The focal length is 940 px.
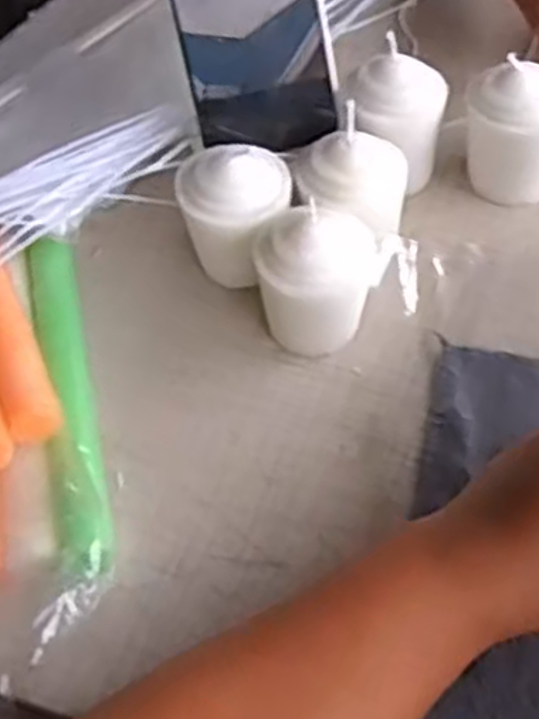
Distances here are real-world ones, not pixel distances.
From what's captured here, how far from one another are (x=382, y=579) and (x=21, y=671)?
160 millimetres

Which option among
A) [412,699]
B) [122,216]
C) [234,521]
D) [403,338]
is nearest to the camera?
[412,699]

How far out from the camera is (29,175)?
490mm

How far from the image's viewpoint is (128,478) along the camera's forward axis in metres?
0.454

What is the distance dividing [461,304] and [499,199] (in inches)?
3.09

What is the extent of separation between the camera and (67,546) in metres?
0.412

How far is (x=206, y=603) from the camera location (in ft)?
1.362

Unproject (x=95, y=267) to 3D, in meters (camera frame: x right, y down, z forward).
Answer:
(-0.095, -0.052, 0.522)

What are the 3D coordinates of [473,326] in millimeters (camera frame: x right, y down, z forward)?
(106, -17, 482)

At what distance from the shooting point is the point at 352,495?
0.436m

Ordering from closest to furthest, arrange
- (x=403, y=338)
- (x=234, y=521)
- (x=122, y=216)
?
1. (x=234, y=521)
2. (x=403, y=338)
3. (x=122, y=216)

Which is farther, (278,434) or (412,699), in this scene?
(278,434)

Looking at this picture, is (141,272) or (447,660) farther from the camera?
(141,272)

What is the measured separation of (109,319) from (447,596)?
0.243 metres

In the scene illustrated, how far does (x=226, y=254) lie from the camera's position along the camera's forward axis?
0.483 m

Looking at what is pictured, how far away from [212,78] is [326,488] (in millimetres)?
222

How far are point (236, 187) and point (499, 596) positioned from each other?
22.9 cm

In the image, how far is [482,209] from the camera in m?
0.528

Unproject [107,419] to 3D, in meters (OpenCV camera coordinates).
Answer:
(-0.079, 0.028, 0.472)

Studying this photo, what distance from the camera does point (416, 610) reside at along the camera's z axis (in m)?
0.342

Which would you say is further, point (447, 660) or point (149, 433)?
point (149, 433)

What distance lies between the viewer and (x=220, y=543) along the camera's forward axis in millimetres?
429

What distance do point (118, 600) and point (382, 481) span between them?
0.126 m
